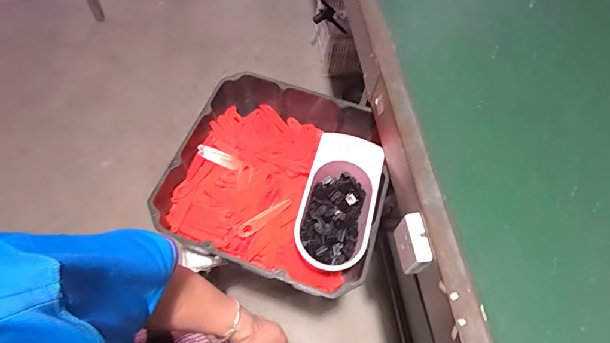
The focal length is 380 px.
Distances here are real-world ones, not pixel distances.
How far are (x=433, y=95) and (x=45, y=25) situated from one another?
1.81 meters

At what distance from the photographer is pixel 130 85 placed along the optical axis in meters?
1.65

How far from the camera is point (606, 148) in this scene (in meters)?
0.77

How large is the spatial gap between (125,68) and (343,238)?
4.489 feet

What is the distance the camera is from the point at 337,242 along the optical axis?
31.09 inches

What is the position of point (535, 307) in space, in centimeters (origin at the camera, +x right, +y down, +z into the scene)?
(36.0, 21.2, 60.0)

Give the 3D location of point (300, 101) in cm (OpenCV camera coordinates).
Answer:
(-1.1, -17.2, 94.8)

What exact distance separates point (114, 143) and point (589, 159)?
61.93 inches

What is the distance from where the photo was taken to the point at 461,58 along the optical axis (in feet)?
2.78

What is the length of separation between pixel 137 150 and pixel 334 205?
1.06m

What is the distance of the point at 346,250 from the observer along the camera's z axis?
0.79 m

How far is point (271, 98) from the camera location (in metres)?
0.97

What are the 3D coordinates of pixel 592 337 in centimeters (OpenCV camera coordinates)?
(43.7, 25.2, 58.5)

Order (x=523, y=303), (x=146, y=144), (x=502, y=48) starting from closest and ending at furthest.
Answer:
1. (x=523, y=303)
2. (x=502, y=48)
3. (x=146, y=144)

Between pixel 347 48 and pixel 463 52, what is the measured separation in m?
0.91

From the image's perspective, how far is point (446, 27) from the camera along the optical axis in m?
0.88

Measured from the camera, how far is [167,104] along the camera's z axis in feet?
5.35

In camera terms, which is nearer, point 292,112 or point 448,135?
point 448,135

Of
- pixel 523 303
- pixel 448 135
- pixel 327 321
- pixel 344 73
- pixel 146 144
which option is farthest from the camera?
pixel 344 73

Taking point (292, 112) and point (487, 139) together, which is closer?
point (487, 139)

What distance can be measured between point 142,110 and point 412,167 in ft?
4.21

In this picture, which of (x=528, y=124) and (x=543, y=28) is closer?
(x=528, y=124)

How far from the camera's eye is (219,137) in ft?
2.89
